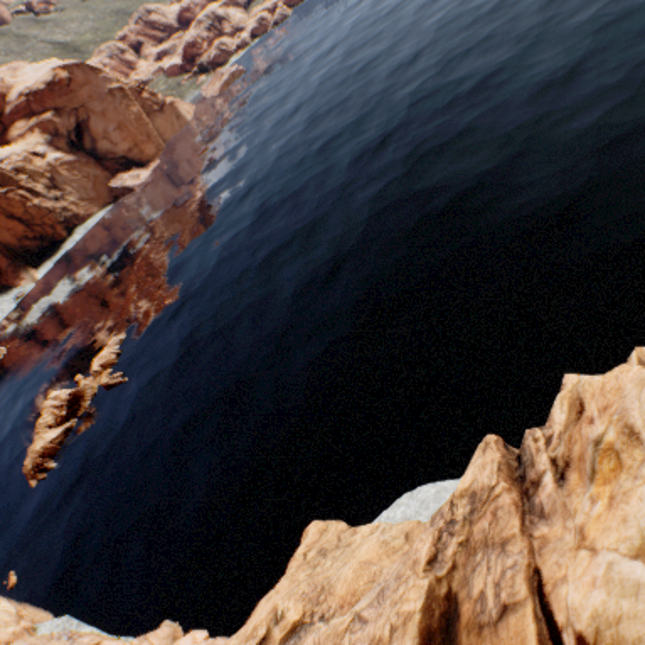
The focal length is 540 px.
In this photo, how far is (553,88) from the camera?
47.7 m

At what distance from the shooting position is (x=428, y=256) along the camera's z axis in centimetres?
4134

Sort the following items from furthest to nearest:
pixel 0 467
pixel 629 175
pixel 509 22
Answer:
1. pixel 509 22
2. pixel 0 467
3. pixel 629 175

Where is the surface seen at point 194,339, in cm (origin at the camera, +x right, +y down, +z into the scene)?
(-1173, 173, 5297)

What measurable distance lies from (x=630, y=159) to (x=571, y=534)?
34.7 metres

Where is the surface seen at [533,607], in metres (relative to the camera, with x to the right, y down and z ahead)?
(3.80, 5.11, 9.02)

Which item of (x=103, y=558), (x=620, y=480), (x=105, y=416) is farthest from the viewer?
(x=105, y=416)

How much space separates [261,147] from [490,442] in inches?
2795

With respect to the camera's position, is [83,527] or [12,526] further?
[12,526]

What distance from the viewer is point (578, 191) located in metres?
36.7

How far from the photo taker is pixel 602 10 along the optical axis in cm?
5229

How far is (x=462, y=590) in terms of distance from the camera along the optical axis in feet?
38.1

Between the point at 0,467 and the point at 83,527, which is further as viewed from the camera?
the point at 0,467

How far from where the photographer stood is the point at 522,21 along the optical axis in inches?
2399

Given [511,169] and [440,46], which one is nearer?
[511,169]

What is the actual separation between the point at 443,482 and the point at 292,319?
2225cm

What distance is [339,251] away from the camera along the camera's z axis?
161 feet

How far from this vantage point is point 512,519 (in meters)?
11.5

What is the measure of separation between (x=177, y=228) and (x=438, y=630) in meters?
71.2

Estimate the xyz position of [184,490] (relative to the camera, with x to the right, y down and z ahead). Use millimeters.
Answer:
(-9481, 11979, 38980)

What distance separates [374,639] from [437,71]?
6554cm

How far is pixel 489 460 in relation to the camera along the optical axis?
1485 centimetres

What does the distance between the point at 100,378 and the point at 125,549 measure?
23902 millimetres
